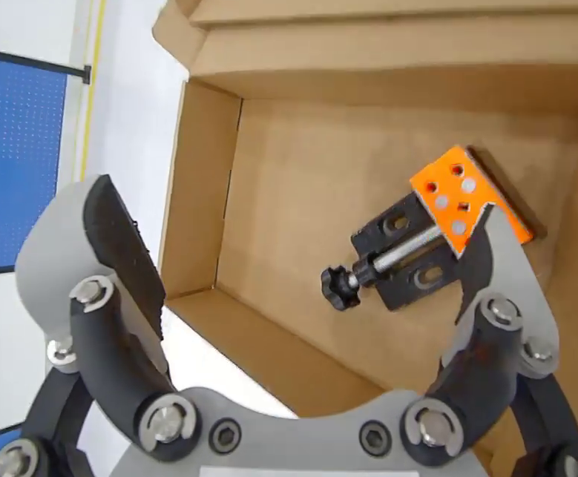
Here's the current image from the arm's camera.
<question>How far does the camera sit from the spot at (111, 362), in cm? Reply in plain English.</question>
<answer>From the lens, the spot at (111, 362) is about 7.2 centimeters away.</answer>
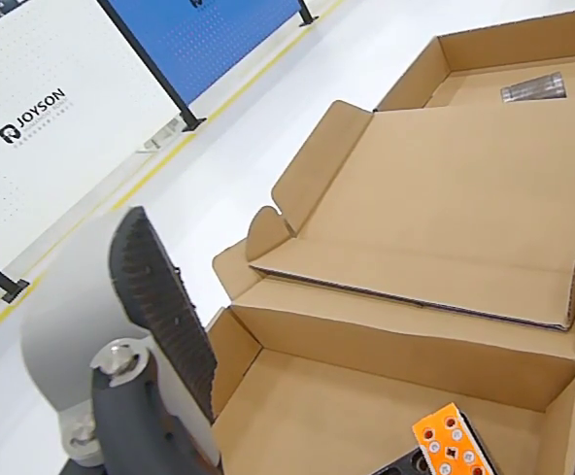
<question>How far does the camera sit from the spot at (287, 316), in cm? Reply in plain English.</question>
<answer>From the lens, the spot at (287, 316) is about 40.6 centimeters away.</answer>
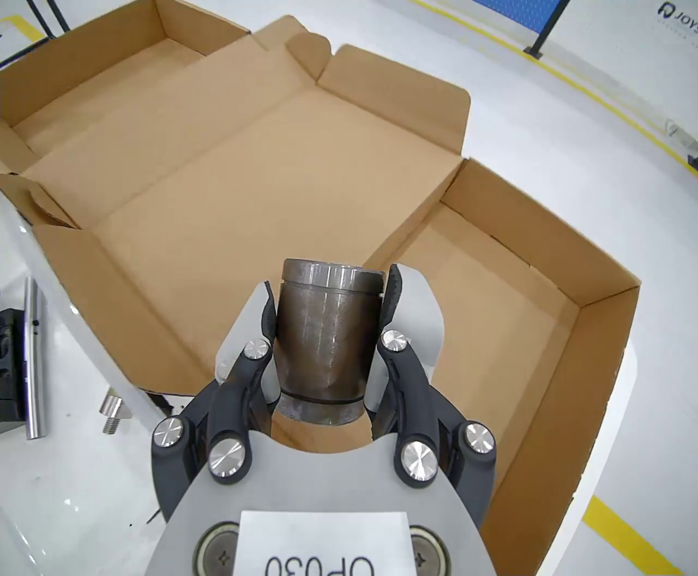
<question>How far does the camera sit from the spot at (217, 61), in cm? Reply in plain English.</question>
<answer>From the lens, the spot at (217, 61) is about 29.9 centimeters away.</answer>
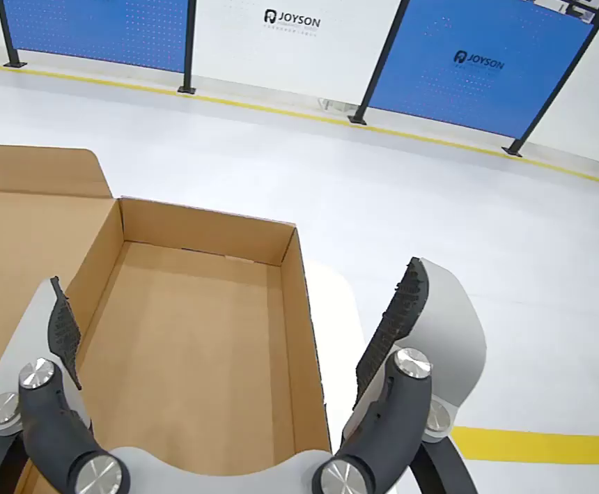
<question>How far does the camera sit from the spot at (552, 72), in cm? Reply in plain English.</question>
<answer>From the lens, the spot at (552, 72) is about 285.3 centimeters away.</answer>
